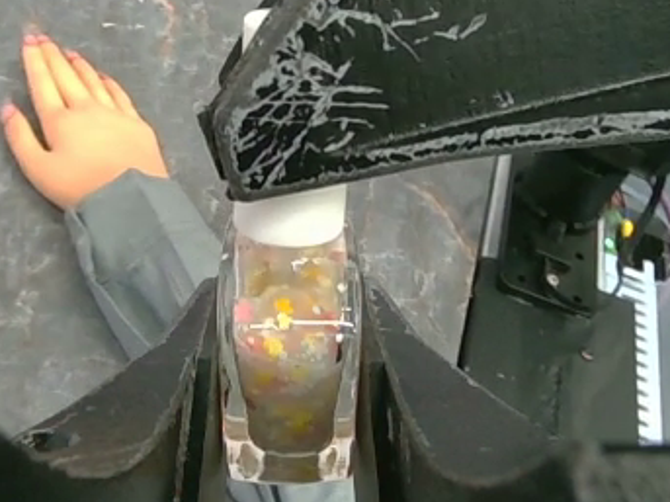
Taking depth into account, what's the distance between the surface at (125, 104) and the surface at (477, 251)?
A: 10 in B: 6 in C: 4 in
A
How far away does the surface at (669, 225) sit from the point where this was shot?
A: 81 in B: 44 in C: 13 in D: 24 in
D
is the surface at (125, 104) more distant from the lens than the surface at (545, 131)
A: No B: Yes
B
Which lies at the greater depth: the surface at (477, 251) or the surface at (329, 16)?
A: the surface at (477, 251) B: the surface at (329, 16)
A
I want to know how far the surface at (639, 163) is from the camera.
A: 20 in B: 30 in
A
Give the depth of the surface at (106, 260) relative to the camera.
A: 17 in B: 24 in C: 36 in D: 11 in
A
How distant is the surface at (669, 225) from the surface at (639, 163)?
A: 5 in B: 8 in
A
